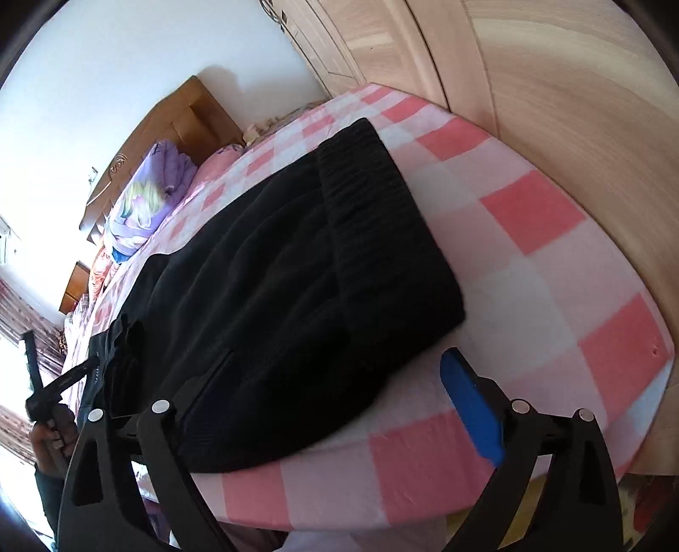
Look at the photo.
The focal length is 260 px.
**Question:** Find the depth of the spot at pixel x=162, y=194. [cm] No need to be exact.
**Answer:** The range from the camera to the spot at pixel x=162, y=194 is 107 cm.

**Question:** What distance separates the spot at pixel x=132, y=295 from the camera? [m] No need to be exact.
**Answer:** The spot at pixel x=132, y=295 has a depth from the camera of 0.33 m.

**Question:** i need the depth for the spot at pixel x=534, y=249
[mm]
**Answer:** The distance between the lens and the spot at pixel x=534, y=249 is 119 mm.

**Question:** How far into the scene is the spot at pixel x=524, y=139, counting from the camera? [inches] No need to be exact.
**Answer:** The z-distance from the camera to the spot at pixel x=524, y=139 is 6 in.

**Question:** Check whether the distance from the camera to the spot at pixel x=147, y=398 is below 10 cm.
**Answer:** No.

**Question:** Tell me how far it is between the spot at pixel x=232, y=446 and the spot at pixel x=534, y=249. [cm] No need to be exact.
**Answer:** The distance of the spot at pixel x=232, y=446 from the spot at pixel x=534, y=249 is about 21 cm.

